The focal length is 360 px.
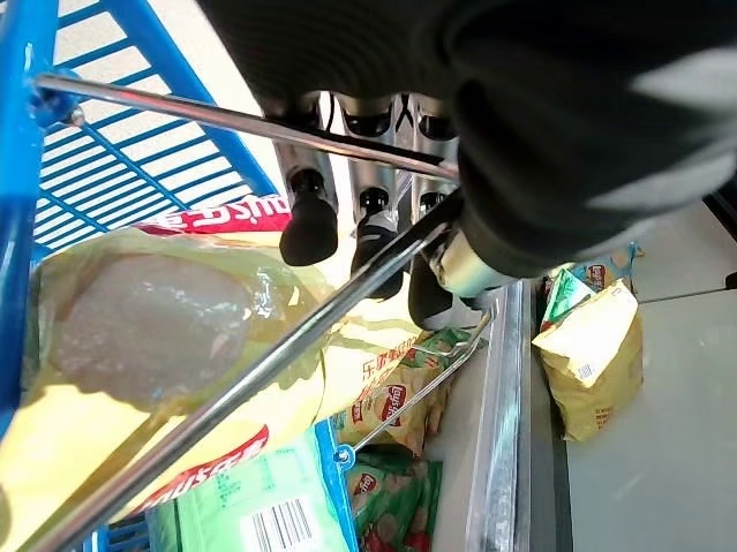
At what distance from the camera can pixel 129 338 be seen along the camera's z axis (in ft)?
0.415

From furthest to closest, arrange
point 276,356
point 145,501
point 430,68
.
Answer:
1. point 145,501
2. point 276,356
3. point 430,68

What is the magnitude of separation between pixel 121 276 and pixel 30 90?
0.064 m

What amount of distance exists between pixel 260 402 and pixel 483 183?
0.120 meters

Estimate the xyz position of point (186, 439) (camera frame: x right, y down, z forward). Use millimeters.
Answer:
(-44, 40, 86)

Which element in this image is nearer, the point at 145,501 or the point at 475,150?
the point at 475,150

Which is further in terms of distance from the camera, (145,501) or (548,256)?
(145,501)

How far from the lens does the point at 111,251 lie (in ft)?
0.437

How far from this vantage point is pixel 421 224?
0.319 ft

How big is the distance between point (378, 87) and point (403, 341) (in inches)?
4.94

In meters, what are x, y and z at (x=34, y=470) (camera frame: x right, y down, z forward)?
(-0.100, 0.059, 0.107)

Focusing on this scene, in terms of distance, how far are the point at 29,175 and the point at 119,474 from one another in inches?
3.69

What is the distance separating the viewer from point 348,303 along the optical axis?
9.1 centimetres

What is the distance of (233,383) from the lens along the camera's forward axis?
0.087 metres

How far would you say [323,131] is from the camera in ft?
0.316

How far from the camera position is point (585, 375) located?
53.4cm

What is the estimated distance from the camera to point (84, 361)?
12.4 cm
